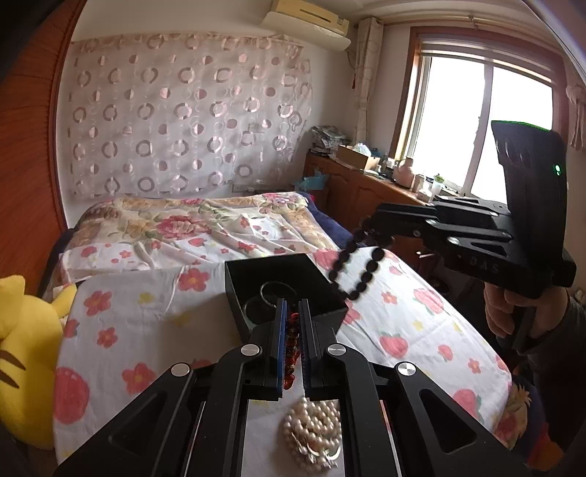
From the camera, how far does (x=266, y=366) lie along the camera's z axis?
0.074 m

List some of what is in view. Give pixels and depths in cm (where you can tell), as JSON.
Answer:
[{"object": "yellow plush toy", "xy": [22, 352]}, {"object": "black open box", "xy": [322, 310]}, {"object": "wooden cabinet", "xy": [370, 195], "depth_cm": 162.1}, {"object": "flowered quilt", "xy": [190, 220], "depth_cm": 105.6}, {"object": "red cord bracelet", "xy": [292, 336]}]

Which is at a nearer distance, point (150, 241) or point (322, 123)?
point (150, 241)

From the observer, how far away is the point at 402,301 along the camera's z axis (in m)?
0.380

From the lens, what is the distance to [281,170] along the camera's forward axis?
7.062ft

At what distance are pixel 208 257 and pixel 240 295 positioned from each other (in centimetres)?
55.5

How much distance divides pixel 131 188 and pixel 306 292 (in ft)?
6.400

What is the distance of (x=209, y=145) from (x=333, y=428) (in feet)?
6.686

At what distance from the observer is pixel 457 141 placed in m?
1.321

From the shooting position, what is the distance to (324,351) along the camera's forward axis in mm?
79

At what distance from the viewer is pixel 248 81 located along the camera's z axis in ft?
5.019

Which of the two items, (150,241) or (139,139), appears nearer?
(150,241)

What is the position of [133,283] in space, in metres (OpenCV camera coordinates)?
(-0.257, 0.055, 0.296)

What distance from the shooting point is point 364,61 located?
1.531 metres

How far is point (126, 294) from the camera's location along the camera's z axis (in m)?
0.273

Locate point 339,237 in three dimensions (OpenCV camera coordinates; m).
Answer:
(0.248, -0.065, 1.172)

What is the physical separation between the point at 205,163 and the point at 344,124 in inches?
58.30

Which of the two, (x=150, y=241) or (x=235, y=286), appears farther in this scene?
(x=150, y=241)
